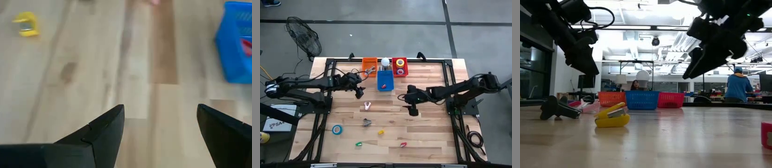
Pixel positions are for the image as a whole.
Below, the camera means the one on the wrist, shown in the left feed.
**Question:** In the wrist camera, up or down from the end effector centerline, how far is the yellow stapler at column 25, row 24? A rough figure will do. Reply in plain English.
**Answer:** From the hand camera's perspective, the yellow stapler at column 25, row 24 is offset from the gripper centerline by 61 millimeters up.

**Question:** How far should I advance the hand so its fingertips are level with the yellow stapler at column 25, row 24? A rough figure will do. Reply in plain English.
**Answer:** Measured along the approach axis, the fingertips are short of the yellow stapler at column 25, row 24 by 128 millimeters.

**Question:** How far does the yellow stapler at column 25, row 24 sit to either side of the jaws? A rough figure will do. Reply in plain English.
**Answer:** To be in line with the yellow stapler at column 25, row 24, the fingertips should slide 183 millimeters to the left.

